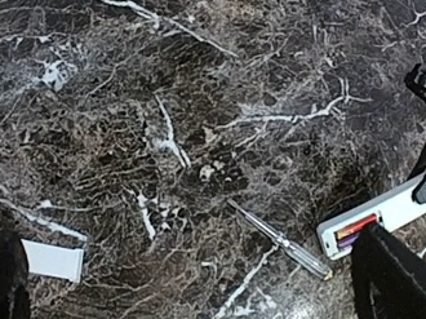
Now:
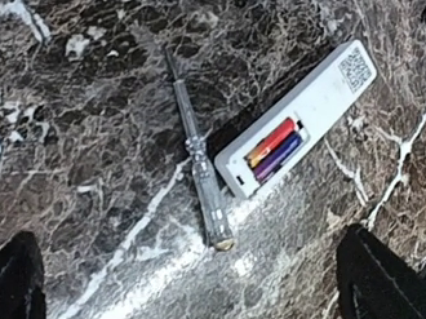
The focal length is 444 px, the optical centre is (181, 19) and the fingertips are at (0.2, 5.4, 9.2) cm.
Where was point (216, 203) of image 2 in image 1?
[287, 281]
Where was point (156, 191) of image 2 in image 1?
[250, 270]
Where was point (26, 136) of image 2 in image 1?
[172, 226]
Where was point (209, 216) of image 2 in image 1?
[282, 290]
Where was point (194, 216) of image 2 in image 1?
[272, 289]
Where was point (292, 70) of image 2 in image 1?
[338, 198]
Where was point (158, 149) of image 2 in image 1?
[252, 242]
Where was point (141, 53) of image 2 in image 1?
[245, 180]
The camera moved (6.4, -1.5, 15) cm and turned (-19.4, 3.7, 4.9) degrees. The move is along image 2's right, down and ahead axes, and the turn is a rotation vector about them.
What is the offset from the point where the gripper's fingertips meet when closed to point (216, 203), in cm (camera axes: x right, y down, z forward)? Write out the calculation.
Same point in image 1: (287, 281)
Lens distortion: too large to triangulate
Depth ≈ 25.0 cm
Right of the camera ≈ 2.1 cm
Down from the camera ≈ 11.0 cm
From the fingertips = (right, down, depth) − fingertips = (2.1, 11.0, 25.0) − (0.2, 5.4, 9.2) = (1.9, 5.6, 15.8) cm
Is that point where the fingertips would close? no
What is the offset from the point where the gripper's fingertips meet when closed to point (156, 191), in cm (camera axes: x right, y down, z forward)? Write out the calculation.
Same point in image 1: (250, 270)
Lens distortion: too large to triangulate
Depth ≈ 25.0 cm
Right of the camera ≈ -1.5 cm
Down from the camera ≈ 10.2 cm
From the fingertips = (right, down, depth) − fingertips = (-1.5, 10.2, 25.0) − (0.2, 5.4, 9.2) = (-1.7, 4.8, 15.8) cm
Is that point where the fingertips would close? no
